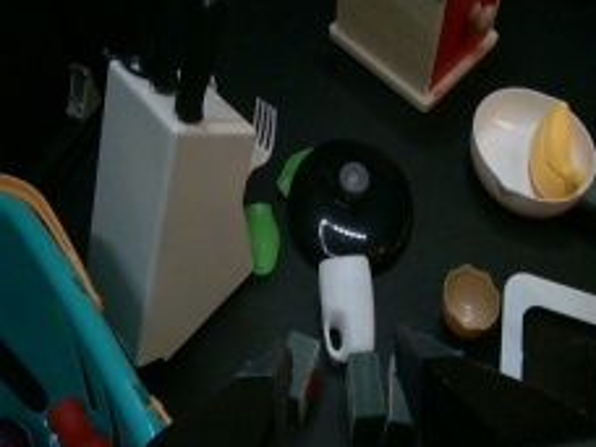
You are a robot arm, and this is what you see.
Which side should I shove the banana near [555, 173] from, left or right, so it slides out of the frame across the more distant side edge?
right
With left and right reversed by mistake, which of the knife block near [168, 226] or the banana would be picked as 'the one on the right'?
the knife block
A rope from the camera is just long enough to reach the knife block near [168, 226]. Would it reach the banana too?
no
If this photo were flipped top to bottom, which half would the knife block near [168, 226] appear in, left or right?
left
In the OpenGL convention, where the camera looks down the negative z axis, which object has a z value nearer to zero, the banana or the knife block near [168, 226]?
the knife block
